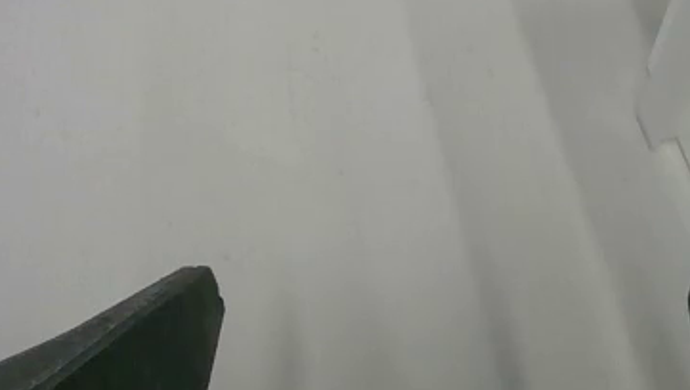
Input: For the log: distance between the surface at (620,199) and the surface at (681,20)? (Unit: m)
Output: About 0.053 m, straight-line.
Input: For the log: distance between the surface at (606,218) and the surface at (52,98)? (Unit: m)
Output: About 0.169 m, straight-line.
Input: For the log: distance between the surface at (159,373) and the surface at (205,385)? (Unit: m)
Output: About 0.023 m, straight-line.
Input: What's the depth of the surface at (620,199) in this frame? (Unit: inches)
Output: That's 9.0 in.
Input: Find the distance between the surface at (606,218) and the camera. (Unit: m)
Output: That's 0.227 m.
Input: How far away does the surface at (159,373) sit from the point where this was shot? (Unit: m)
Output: Around 0.124 m.
